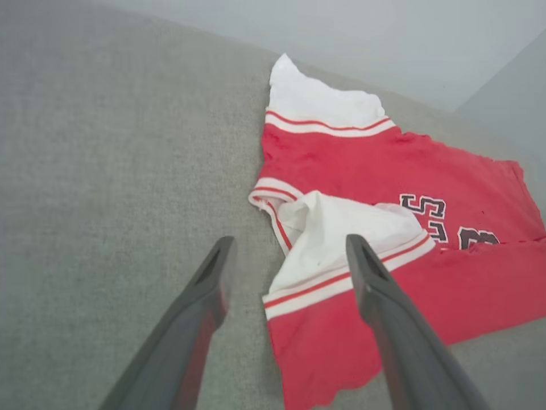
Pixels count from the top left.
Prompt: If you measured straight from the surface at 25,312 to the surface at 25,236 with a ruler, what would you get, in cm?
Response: 4.4 cm

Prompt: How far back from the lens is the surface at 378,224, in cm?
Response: 20.4 cm

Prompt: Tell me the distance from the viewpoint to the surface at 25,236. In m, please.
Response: 0.168 m

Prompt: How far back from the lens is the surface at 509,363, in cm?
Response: 24.0 cm

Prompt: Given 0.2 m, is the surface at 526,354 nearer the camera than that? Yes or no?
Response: no

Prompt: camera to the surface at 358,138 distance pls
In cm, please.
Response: 29.4 cm

